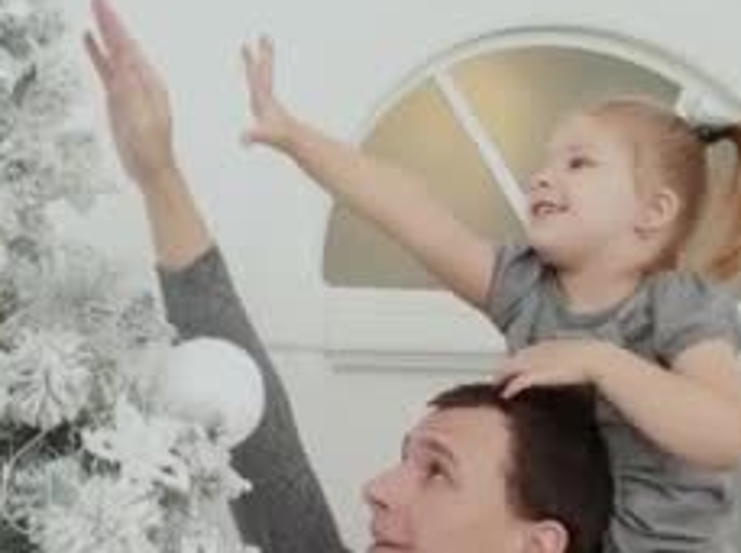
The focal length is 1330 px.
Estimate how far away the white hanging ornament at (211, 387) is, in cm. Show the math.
Edges: (226, 340), (227, 448)
Actual span ≈ 7.8 cm
Apparent span = √((227 - 226)² + (448 - 340)²) = 108 px
Depth = focal length × actual span / apparent span = 1330 × 7.8 / 108 = 96.1 cm
